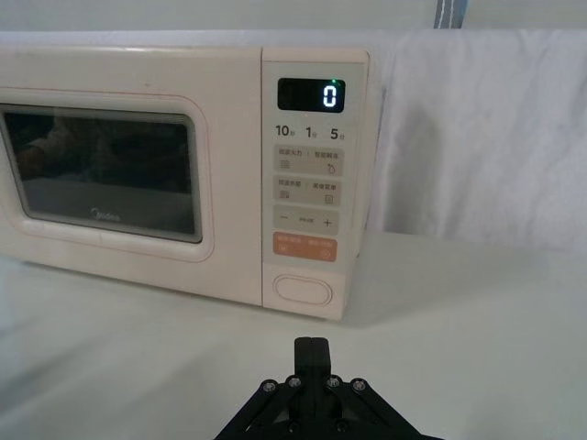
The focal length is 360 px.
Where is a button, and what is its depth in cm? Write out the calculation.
Location: (298, 289)
Edge pixels: (273, 285), (331, 294)
Apparent size = √((331 - 273)² + (294 - 285)²) = 59 px
Physical size ≈ 5.7 cm
Distance from the camera = focal length · physical size / apparent size = 360 · 5.7 / 59 = 34.8 cm
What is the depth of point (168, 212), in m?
0.362
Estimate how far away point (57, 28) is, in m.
0.936
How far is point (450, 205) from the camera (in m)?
0.625
